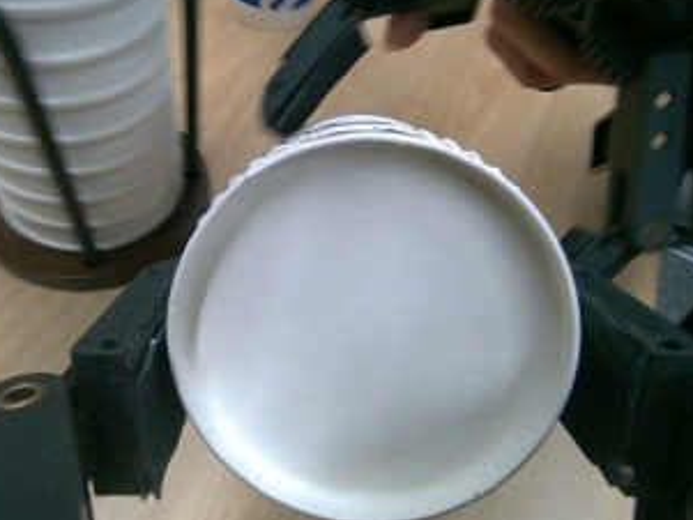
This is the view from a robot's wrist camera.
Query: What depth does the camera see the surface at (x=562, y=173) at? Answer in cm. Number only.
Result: 32.3
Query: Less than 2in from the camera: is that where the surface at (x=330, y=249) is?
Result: Nope
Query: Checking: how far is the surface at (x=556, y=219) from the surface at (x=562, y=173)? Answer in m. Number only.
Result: 0.043
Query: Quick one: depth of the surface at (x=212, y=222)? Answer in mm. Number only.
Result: 70
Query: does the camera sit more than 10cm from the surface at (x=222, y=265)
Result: Nope
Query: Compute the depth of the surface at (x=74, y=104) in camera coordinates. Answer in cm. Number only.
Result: 14.8
